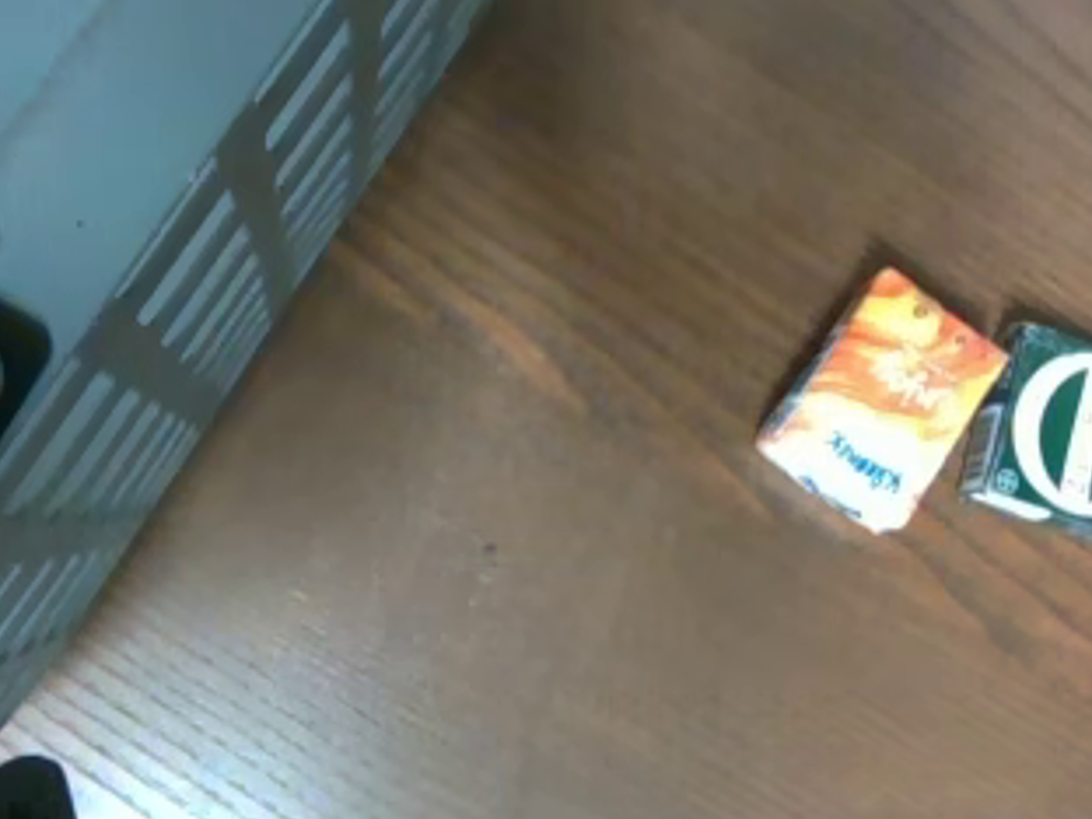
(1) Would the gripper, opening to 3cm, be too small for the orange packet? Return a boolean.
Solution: true
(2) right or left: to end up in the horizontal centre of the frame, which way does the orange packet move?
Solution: left
